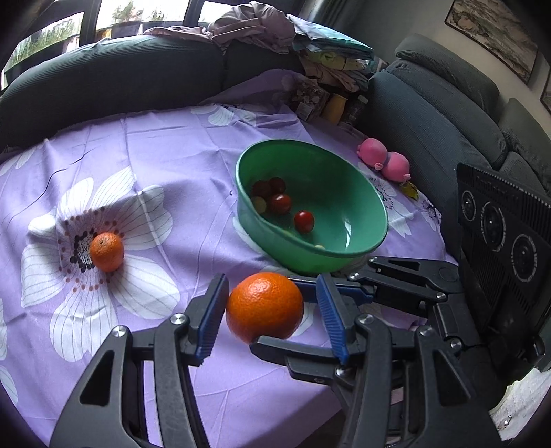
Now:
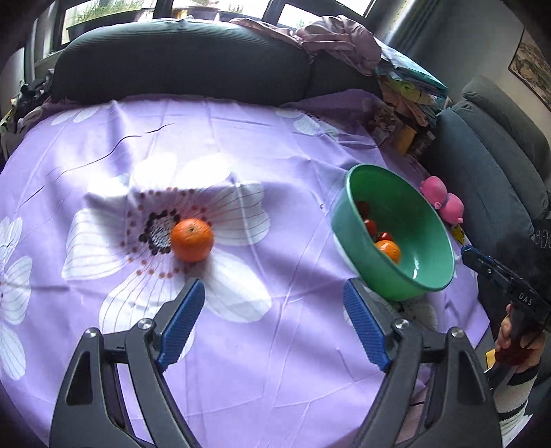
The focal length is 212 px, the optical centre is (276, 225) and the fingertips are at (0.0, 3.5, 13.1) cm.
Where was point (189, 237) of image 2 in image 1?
[100, 250]
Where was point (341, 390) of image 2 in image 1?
[263, 377]
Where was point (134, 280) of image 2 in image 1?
[71, 297]
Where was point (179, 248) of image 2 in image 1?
[96, 261]
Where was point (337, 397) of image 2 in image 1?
[259, 384]
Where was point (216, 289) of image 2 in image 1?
[133, 292]
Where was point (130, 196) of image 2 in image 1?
[58, 226]
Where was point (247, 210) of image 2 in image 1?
[151, 214]
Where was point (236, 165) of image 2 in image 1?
[142, 174]
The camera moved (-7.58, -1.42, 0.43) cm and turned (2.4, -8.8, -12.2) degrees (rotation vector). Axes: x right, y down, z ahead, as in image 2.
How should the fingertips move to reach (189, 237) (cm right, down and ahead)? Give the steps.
Same point in image 1: (100, 250)
Lens distortion: too large to triangulate
Depth by eye: about 17.7 cm
Right of the camera: about -7.7 cm
Down from the camera: about 1.1 cm
From the fingertips = (right, down, depth) - fingertips = (-7.7, 1.1, 17.7) - (0.0, 3.5, 13.1) = (-7.7, -2.4, 4.6) cm
If I closed now, would that point be between the fingertips? no
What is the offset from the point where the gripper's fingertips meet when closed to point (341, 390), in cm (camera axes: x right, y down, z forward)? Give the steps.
Same point in image 1: (263, 377)
Lens distortion: too large to triangulate
Depth by eye: about 14.1 cm
Right of the camera: about 5.9 cm
Down from the camera: about 15.0 cm
From the fingertips = (right, down, depth) - fingertips = (5.9, 15.0, 14.1) - (0.0, 3.5, 13.1) = (5.9, 11.5, 1.0) cm
If I closed now, would that point be between the fingertips? no
